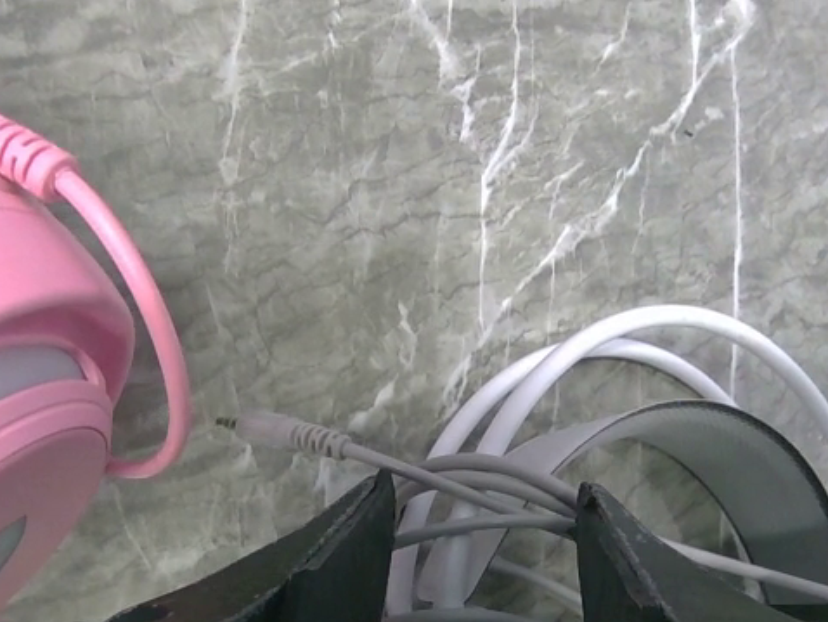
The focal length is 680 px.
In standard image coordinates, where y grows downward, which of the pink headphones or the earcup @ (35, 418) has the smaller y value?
the pink headphones
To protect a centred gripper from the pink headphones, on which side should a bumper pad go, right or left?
left
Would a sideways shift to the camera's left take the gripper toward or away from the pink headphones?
toward
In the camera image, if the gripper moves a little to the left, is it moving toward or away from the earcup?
toward
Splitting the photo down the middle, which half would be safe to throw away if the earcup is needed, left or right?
right
